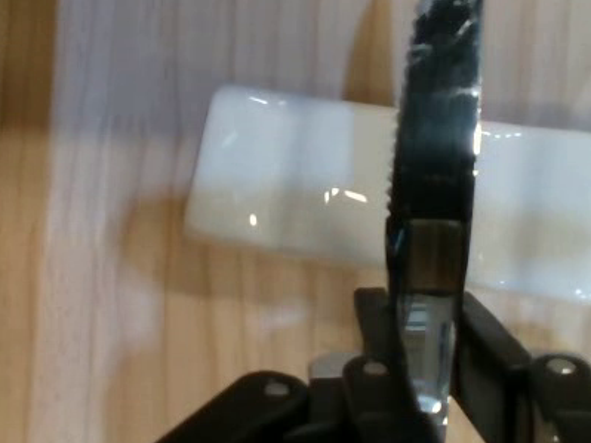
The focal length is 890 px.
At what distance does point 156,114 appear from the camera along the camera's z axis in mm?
253

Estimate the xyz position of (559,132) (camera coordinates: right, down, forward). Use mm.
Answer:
(66, -22, 228)

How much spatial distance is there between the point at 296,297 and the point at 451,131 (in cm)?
11.0

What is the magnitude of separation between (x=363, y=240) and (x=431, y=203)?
0.246ft

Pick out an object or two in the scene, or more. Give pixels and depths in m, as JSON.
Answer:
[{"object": "serrated knife blade", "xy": [440, 83], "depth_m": 0.145}]

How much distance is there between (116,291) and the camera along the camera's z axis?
0.834 ft

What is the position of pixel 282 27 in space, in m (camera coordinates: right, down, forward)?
(-0.004, -0.055, 0.249)

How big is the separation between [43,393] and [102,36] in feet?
0.341

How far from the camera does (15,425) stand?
0.257 meters

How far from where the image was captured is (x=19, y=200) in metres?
0.257

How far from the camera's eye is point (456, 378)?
0.572 feet

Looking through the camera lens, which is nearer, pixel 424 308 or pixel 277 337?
pixel 424 308

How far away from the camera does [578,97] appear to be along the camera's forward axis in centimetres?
24.1

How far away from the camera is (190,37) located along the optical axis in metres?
0.252

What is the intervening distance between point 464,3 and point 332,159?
3.63 inches

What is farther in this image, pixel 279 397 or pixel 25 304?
pixel 25 304

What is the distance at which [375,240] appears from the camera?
8.98 inches
